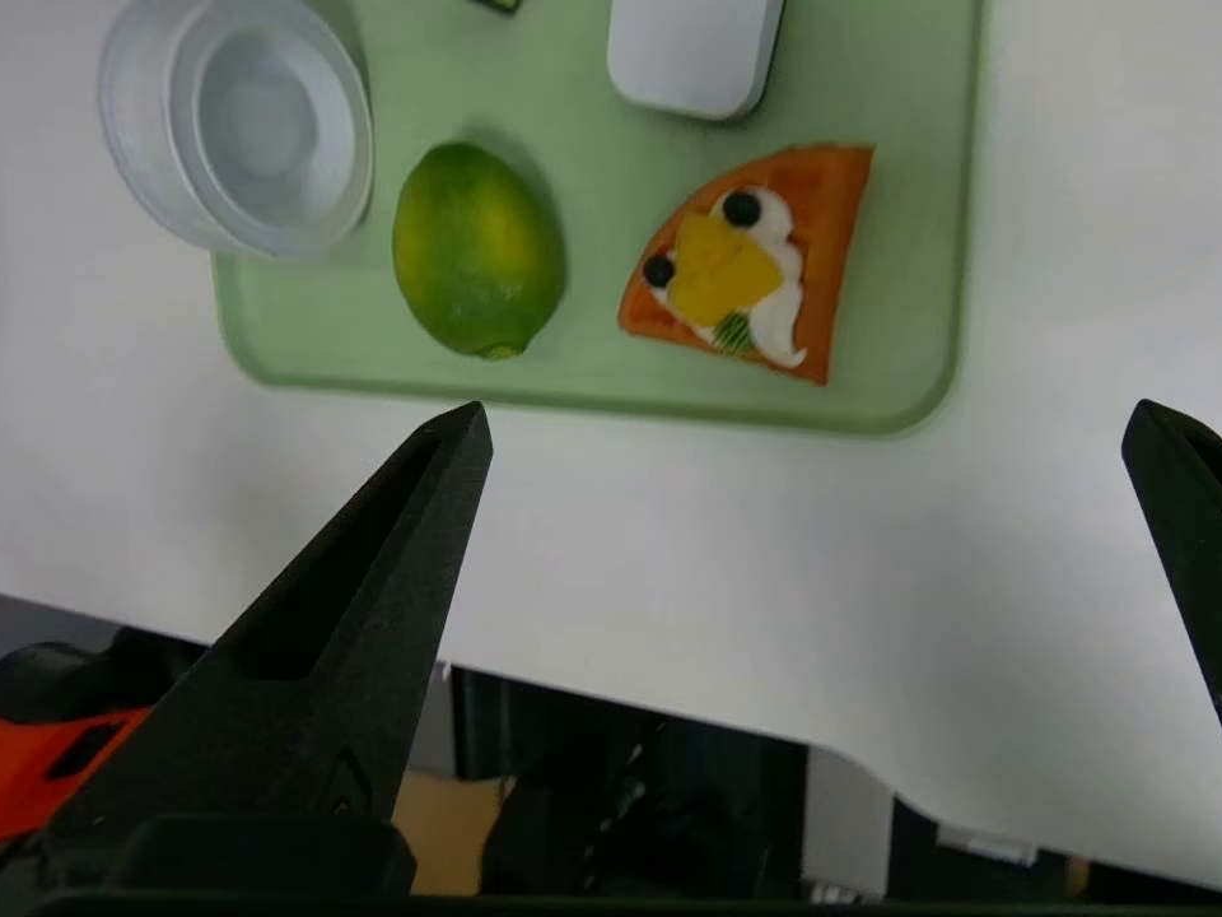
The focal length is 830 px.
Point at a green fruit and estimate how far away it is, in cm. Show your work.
Position in the image: (480, 271)
Edge pixels: (401, 193), (549, 317)
Apparent size = √((549 − 401)² + (317 − 193)²) = 193 px
Real size ≈ 7.4 cm
Distance from the camera = focal length × real size ÷ apparent size = 830 × 7.4 ÷ 193 = 31.8 cm
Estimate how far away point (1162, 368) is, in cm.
29.0
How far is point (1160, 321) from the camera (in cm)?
28.7
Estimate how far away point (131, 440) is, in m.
0.495
